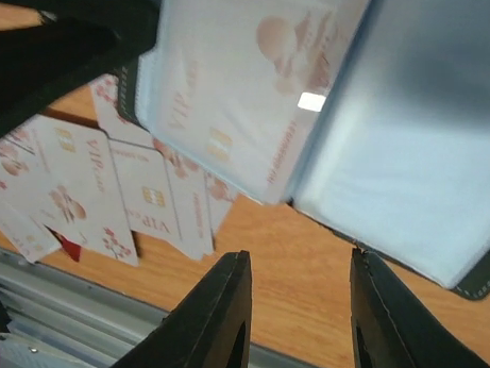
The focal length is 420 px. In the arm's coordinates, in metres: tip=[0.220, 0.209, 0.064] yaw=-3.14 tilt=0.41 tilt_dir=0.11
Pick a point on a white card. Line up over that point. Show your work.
White card: pixel (120, 129)
Spot straight below the gripper: (358, 171)
Error right in the image ≈ -0.109 m
Error up in the image ≈ -0.012 m, ignoring height (the point only appears above the landing spot because of the viewpoint)
Image right, in the arm's axes = (cos(yaw), sin(yaw)) = (cos(-3.14), sin(-3.14)) = (-1.000, -0.002)
Image up, in the arm's axes = (-sin(yaw), cos(yaw)) = (0.002, -1.000)
Move = error right × image right + error up × image up = -0.109 × (-1.000, -0.002) + (-0.012) × (0.002, -1.000) = (0.109, 0.012) m
New position = tip + move = (0.220, 0.209) + (0.109, 0.012) = (0.329, 0.221) m
Distance to move = √(0.109² + 0.012²) = 0.110 m
Lined up to begin with (within 0.02 m)? 0.110 ≥ 0.02, so no
